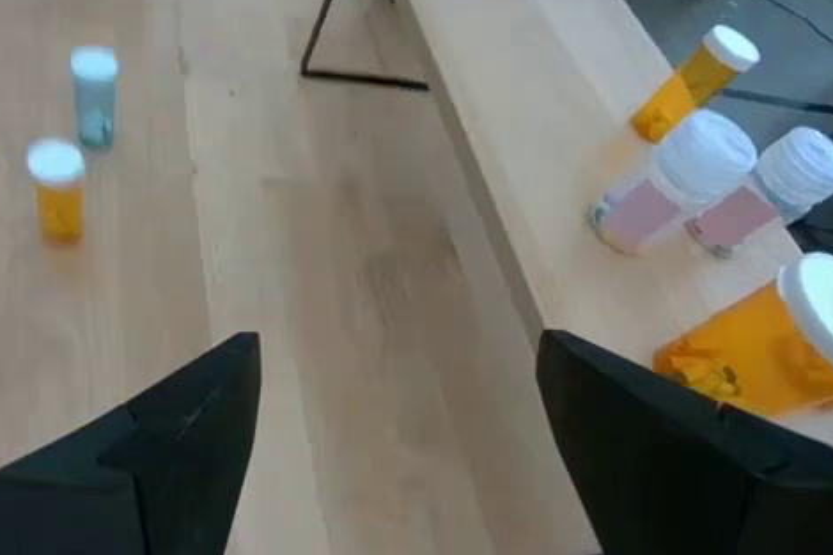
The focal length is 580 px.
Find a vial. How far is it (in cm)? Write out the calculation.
Pixel: (697, 165)
Opposite edges: (645, 153), (697, 213)
Apparent size = √((697 − 645)² + (213 − 153)²) = 79 px
True size ≈ 3.4 cm
Depth = focal length × true size / apparent size = 580 × 3.4 / 79 = 25.0 cm
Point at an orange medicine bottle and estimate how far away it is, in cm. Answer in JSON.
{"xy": [727, 55], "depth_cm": 28.5}
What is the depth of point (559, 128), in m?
0.30
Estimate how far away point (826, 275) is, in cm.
18.9
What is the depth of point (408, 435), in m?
0.34
